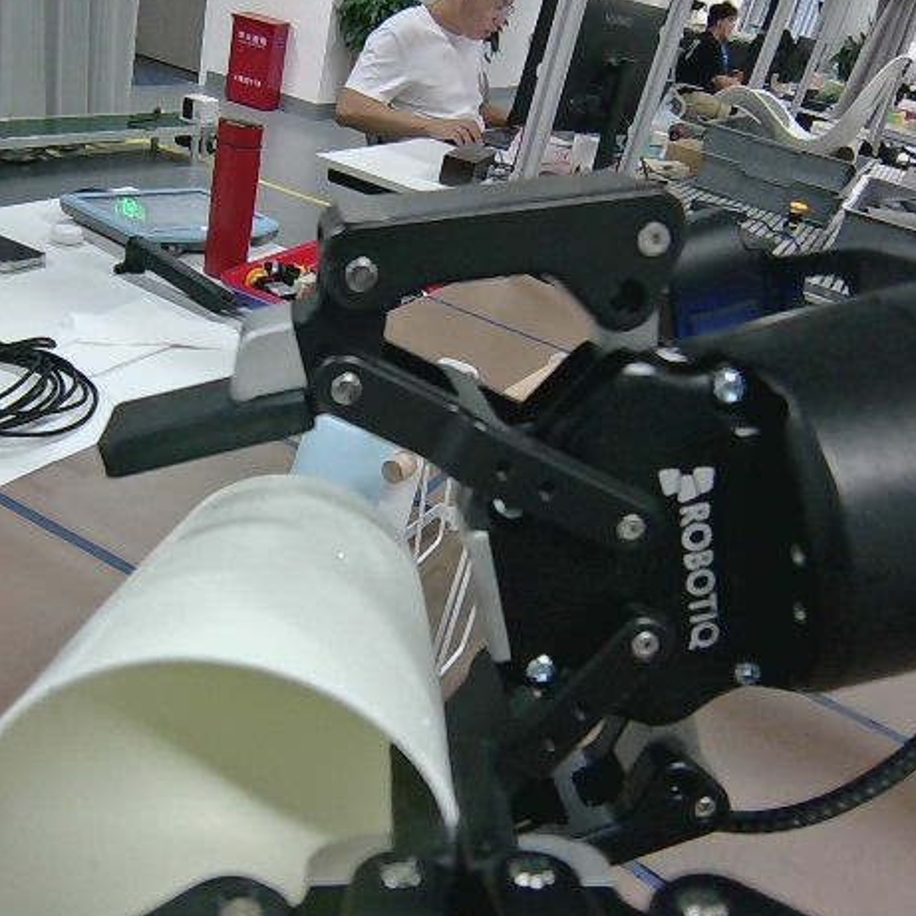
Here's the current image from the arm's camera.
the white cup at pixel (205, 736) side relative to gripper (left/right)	Left
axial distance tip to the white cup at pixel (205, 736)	0.031m
